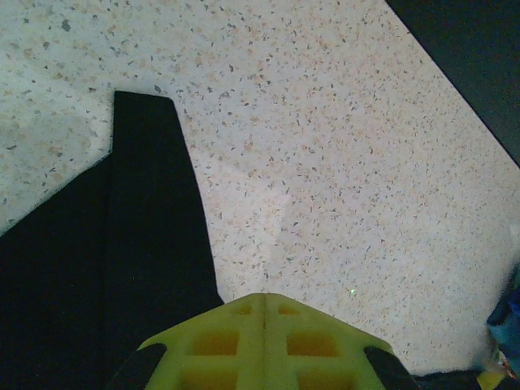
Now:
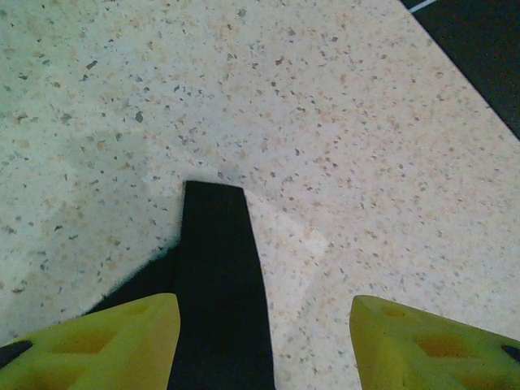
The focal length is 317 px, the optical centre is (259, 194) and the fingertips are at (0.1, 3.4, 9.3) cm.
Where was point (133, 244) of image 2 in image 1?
[77, 156]
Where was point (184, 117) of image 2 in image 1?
[113, 28]
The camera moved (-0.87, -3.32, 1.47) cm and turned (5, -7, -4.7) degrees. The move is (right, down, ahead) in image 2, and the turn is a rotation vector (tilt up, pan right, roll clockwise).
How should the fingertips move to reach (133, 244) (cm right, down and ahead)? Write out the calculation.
Same point in image 1: (77, 156)
Lens distortion: small
With the camera's turn undone = (77, 156) rotated by (-5, 7, 4.7) degrees = (129, 173)
Shift in y = 173 - 244 = -71 px
Pixels from centre = 173 - 194 = -21 px
Depth = (focal length × move down - pixels from centre × move ahead) / shift = (317 × (-3.32) - (-21) × 1.47) / (-71) = (-1052.44 - (-30.87)) / (-71) = -1021.57 / (-71) = 14.4 cm
Right of the camera = (x - centre x) × depth / focal length = (133 - 259) × 14.4 / 317 = -5.7 cm
Down from the camera = (y - centre y) × depth / focal length = (244 - 194) × 14.4 / 317 = 2.3 cm
From the fingertips = (right, down, depth) - fingertips = (-5.7, 2.3, 14.4) - (0.1, 3.4, 9.3) = (-5.8, -1.1, 5.1) cm
Between the fingers? no
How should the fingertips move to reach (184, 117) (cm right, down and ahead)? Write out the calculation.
Same point in image 1: (113, 28)
Lens distortion: small
With the camera's turn undone = (113, 28) rotated by (-5, 7, 4.7) degrees = (174, 59)
Shift in y = 59 - 117 = -58 px
Pixels from centre = 59 - 194 = -135 px
Depth = (focal length × move down - pixels from centre × move ahead) / shift = (317 × (-3.32) - (-135) × 1.47) / (-58) = (-1052.44 - (-198.45)) / (-58) = -853.99 / (-58) = 14.7 cm
Right of the camera = (x - centre x) × depth / focal length = (184 - 259) × 14.7 / 317 = -3.5 cm
Down from the camera = (y - centre y) × depth / focal length = (117 - 194) × 14.7 / 317 = -3.6 cm
From the fingertips = (right, down, depth) - fingertips = (-3.5, -3.6, 14.7) - (0.1, 3.4, 9.3) = (-3.6, -7.0, 5.4) cm
Between the fingers? no
